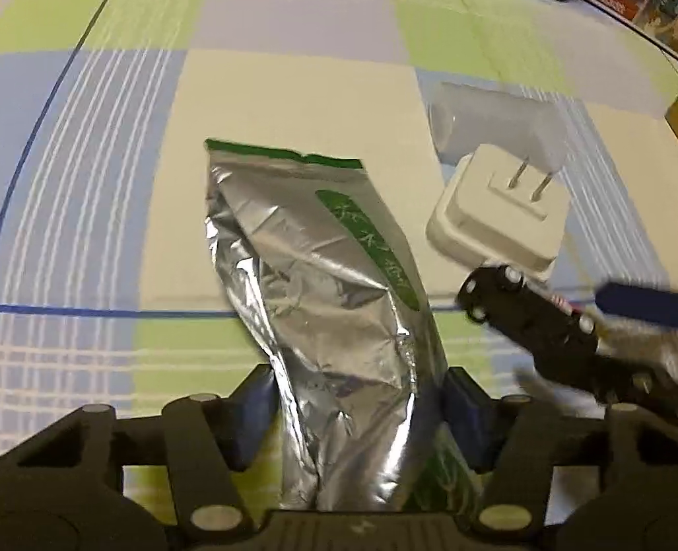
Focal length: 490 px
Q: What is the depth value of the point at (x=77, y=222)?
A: About 0.196 m.
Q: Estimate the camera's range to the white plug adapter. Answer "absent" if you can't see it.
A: About 0.214 m.
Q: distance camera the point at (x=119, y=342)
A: About 0.175 m.
